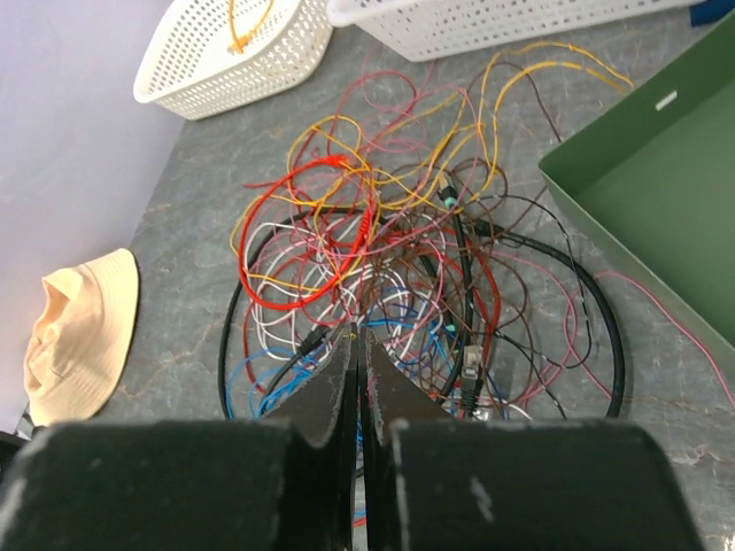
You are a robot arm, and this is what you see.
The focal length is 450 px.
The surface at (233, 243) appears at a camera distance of 55.7 cm.
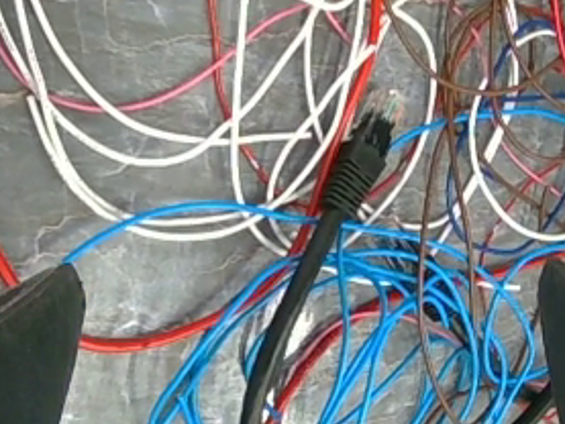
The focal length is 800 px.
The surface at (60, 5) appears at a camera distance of 20.0 cm.
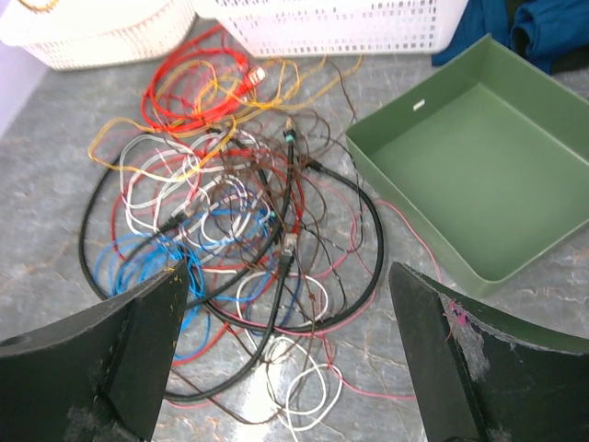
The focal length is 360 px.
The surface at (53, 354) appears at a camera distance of 6.6 cm.
